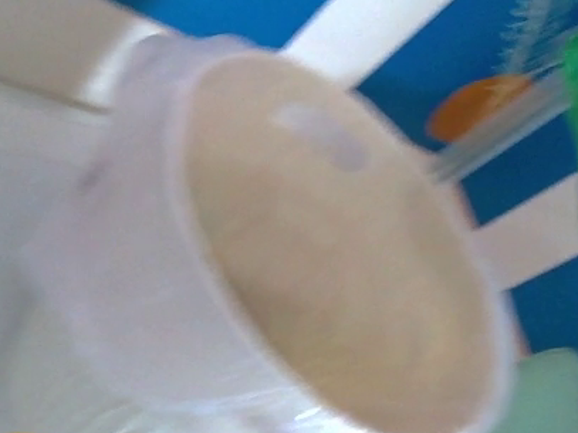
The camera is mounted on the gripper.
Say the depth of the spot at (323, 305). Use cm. 49.5 cm
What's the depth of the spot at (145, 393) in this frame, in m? 0.270 m
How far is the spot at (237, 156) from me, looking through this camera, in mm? 447 mm
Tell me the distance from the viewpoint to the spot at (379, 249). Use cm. 46.2 cm
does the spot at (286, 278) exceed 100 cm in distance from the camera No
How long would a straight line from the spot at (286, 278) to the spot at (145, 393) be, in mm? 258 mm
